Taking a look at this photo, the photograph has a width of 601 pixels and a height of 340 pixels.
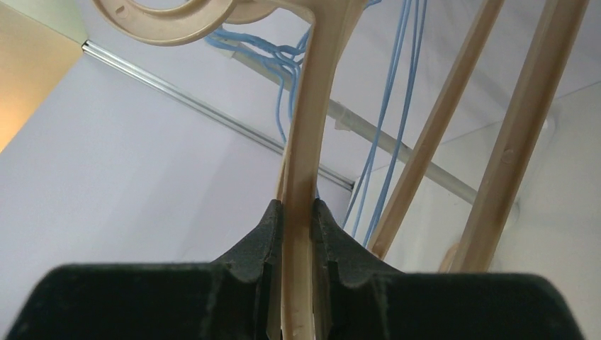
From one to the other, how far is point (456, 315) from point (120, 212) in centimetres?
96.7

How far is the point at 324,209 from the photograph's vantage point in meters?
0.127

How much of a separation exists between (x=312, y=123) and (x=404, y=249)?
0.651m

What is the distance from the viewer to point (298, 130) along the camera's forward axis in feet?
0.430

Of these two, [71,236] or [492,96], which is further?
[71,236]

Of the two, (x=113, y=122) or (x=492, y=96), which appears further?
(x=113, y=122)

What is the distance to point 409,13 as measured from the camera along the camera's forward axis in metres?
0.484

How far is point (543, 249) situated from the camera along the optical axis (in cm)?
44.6

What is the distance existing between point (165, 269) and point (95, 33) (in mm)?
1059

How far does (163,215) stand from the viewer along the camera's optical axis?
882 mm

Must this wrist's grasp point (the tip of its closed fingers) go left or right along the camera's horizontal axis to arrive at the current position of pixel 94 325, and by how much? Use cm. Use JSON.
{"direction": "left", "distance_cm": 1.9}

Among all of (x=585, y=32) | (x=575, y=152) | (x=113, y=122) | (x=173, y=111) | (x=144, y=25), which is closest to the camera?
(x=144, y=25)

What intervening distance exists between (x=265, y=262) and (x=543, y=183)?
0.573 metres

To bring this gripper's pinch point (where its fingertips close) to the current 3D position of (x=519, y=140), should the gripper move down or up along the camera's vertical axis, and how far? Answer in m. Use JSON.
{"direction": "up", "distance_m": 0.034}

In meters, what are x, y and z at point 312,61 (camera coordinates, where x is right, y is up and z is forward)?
(0.004, 0.046, 0.130)

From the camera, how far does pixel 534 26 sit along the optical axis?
442mm

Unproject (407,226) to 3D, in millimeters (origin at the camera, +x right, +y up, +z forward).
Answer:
(250, -134, 729)

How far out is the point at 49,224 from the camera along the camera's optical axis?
0.770 metres

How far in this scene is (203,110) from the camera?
0.980 meters

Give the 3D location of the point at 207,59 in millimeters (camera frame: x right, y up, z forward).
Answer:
(-244, 282, 773)

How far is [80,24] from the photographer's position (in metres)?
0.908

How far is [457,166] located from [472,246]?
0.556 meters

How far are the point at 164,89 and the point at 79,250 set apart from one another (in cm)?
50.5

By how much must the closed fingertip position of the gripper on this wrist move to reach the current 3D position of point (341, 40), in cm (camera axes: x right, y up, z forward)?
(1.8, 7.3, -1.7)

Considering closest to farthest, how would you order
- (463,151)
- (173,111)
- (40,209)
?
(463,151) < (40,209) < (173,111)

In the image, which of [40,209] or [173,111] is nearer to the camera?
[40,209]

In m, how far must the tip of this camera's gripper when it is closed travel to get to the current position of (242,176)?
0.873
